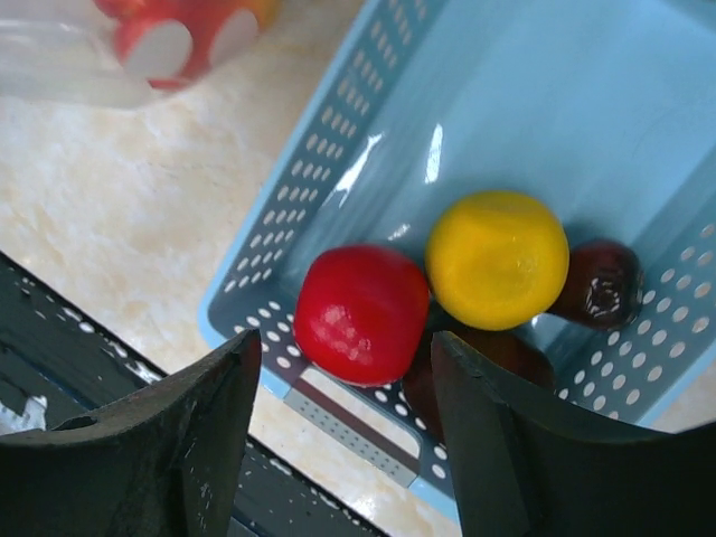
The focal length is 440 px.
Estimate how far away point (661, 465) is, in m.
0.044
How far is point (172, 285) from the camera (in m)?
0.328
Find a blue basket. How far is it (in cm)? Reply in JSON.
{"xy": [577, 105], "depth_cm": 25.3}
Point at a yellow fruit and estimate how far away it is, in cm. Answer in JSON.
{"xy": [498, 248], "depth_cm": 21.9}
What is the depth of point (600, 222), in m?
0.261
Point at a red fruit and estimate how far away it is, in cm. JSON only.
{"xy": [361, 310], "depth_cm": 22.4}
